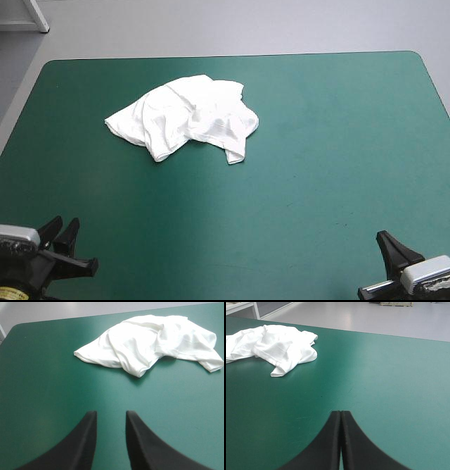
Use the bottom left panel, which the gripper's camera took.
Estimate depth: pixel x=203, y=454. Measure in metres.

Around 0.29 m.

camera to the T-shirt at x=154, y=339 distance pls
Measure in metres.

Depth: 0.48 m.

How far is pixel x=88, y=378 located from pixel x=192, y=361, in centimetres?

About 27 cm.

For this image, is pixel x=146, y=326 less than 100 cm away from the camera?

Yes.

